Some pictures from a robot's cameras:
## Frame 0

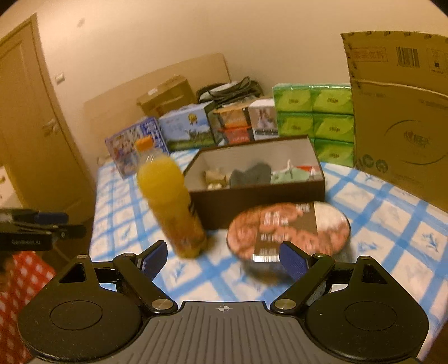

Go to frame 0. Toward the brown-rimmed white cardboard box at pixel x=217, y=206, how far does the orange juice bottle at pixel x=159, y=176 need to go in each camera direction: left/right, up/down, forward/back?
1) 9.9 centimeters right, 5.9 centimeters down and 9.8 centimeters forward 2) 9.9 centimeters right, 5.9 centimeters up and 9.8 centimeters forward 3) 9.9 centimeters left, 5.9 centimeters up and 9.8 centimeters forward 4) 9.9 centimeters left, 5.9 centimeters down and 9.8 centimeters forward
1)
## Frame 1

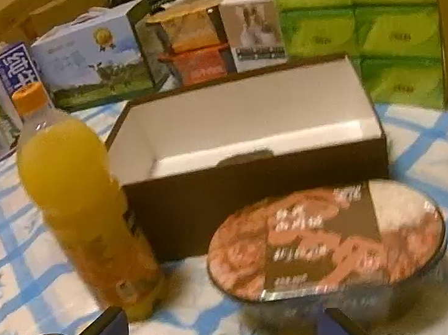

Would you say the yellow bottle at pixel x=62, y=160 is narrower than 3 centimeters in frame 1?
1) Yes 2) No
2)
